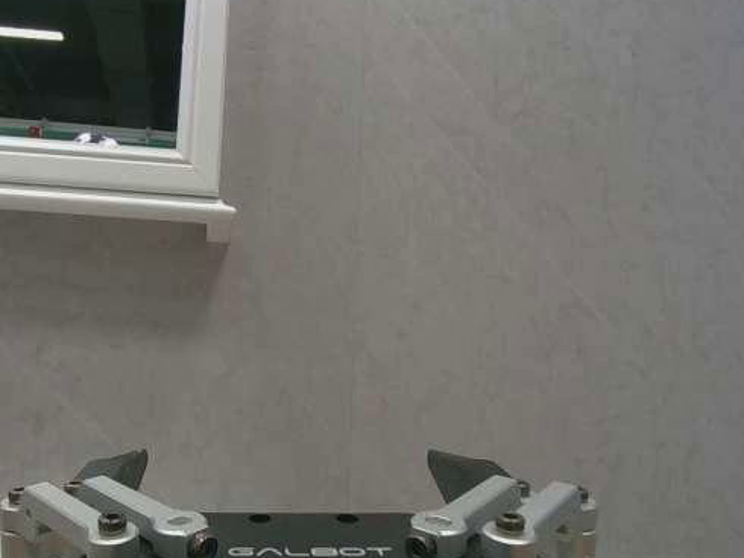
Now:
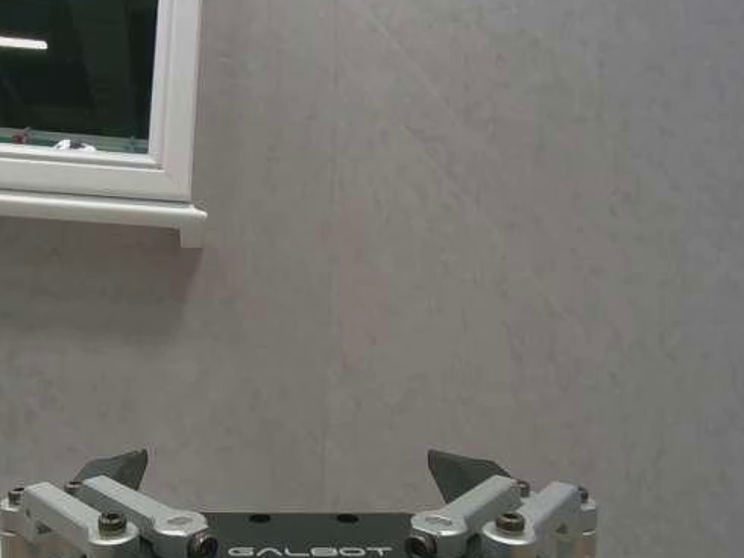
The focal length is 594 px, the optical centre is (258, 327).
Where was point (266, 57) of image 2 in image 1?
[292, 49]
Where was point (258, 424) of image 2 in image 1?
[284, 420]
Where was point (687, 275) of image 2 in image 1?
[720, 272]
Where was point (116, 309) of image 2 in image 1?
[142, 304]
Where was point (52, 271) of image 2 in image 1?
[78, 266]
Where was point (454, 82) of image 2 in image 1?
[483, 74]
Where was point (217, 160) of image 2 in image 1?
[243, 154]
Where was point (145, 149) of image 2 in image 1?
[167, 143]
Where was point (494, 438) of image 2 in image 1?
[520, 436]
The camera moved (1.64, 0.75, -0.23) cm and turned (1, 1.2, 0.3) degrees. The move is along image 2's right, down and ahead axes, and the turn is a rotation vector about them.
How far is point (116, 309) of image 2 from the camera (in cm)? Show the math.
Same point in image 1: (142, 304)
Lens distortion: small
With the camera's turn undone = (142, 304) rotated by (-1, -1.2, -0.3) degrees = (129, 315)
Shift in x = 129 − 116 = 13 px
Pixels from centre = 129 − 258 = -129 px
Depth = (focal length × move right − pixels from centre × move ahead) / shift = (594 × 1.64 − (-129) × (-0.23)) / 13 = (974.16 − 29.67) / 13 = 944.49 / 13 = 72.7 cm
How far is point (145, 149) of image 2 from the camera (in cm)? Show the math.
Same point in image 1: (167, 143)
Lens distortion: small
With the camera's turn undone = (167, 143) rotated by (-1, -1.2, -0.3) degrees = (154, 154)
Shift in x = 154 − 145 = 9 px, too small to triangulate
Depth by eye ≈ 65.9 cm
